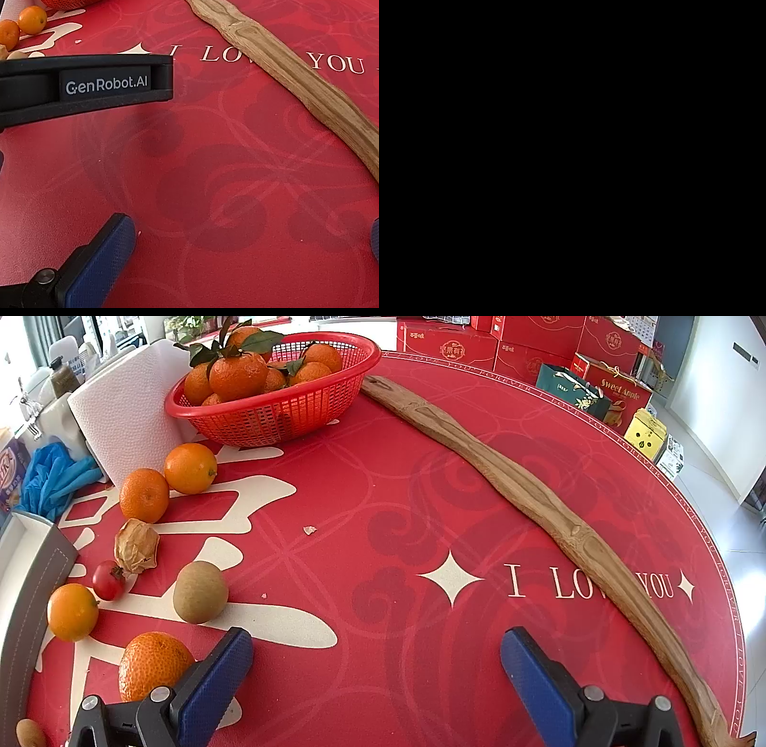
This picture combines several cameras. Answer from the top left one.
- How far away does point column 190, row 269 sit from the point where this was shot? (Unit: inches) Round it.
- about 4 inches
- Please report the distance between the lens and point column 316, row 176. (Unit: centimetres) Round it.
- about 12 centimetres
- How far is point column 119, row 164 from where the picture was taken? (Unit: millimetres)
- about 145 millimetres
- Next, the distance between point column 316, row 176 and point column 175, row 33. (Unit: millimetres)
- about 156 millimetres
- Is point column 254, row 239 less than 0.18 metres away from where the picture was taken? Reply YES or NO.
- YES
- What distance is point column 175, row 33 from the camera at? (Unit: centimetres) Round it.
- about 21 centimetres
